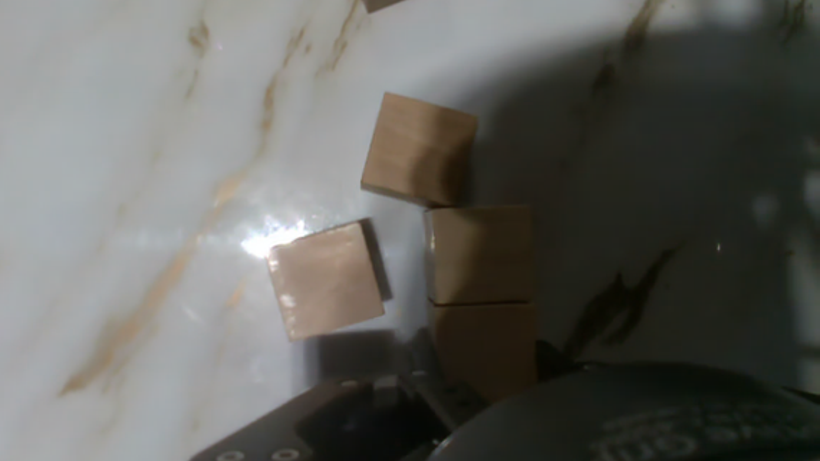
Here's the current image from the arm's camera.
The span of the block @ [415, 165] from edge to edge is 3.0 cm.
